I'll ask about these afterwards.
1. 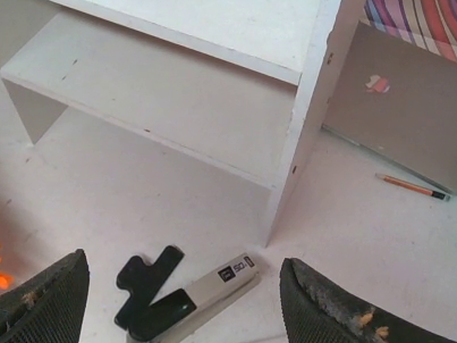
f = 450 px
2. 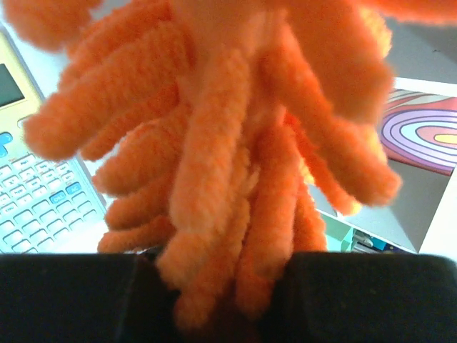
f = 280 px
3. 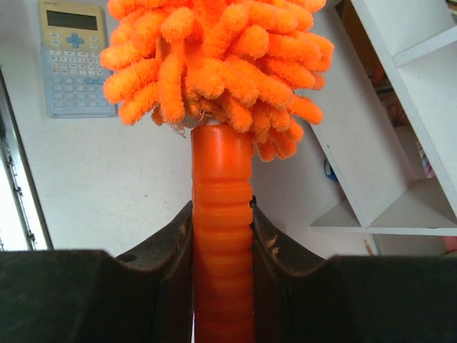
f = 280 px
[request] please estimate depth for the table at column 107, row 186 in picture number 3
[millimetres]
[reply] I'd estimate 379 mm.
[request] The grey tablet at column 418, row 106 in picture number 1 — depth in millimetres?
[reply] About 614 mm from the camera.
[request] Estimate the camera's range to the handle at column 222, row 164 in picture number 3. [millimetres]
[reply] I'd estimate 102 mm.
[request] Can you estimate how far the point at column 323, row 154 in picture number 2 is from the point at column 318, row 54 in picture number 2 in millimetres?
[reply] It's about 25 mm.
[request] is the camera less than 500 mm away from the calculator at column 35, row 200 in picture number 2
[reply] yes
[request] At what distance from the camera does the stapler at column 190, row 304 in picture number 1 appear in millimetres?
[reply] Somewhere near 401 mm.
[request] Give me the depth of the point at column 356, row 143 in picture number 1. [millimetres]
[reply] 576 mm from the camera.
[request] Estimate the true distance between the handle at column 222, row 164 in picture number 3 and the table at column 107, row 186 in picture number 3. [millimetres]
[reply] It's about 320 mm.
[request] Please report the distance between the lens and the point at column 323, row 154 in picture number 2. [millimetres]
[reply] 75 mm.
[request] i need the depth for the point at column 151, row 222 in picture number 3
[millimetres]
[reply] About 395 mm from the camera.
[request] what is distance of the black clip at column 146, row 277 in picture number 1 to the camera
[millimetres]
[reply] It's roughly 456 mm from the lens.
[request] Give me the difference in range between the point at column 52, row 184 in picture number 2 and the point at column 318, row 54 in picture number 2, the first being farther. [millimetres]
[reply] Something like 150 mm.
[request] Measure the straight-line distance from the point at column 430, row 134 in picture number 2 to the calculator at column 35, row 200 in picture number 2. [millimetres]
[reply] 791 mm
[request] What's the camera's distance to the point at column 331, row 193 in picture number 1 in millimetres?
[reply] It's roughly 541 mm from the lens.
